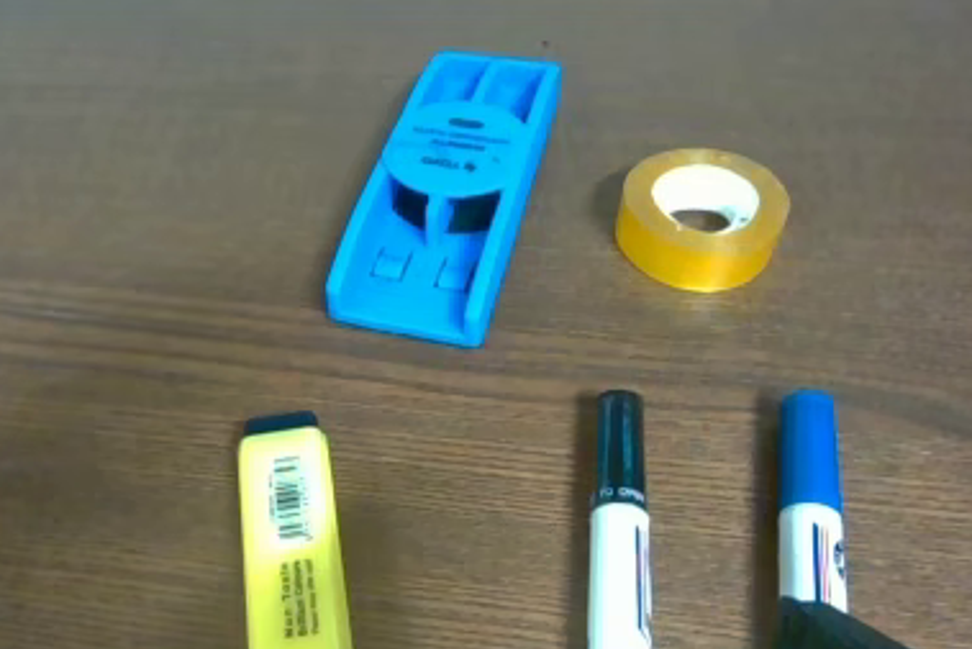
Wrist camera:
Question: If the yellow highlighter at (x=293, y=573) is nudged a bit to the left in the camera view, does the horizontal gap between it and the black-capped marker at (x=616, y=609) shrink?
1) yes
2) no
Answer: 2)

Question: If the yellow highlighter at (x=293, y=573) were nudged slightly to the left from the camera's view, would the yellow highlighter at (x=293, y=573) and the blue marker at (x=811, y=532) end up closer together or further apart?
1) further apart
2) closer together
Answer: 1)

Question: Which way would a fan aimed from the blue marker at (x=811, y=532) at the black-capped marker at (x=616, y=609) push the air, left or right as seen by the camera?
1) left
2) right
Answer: 1)

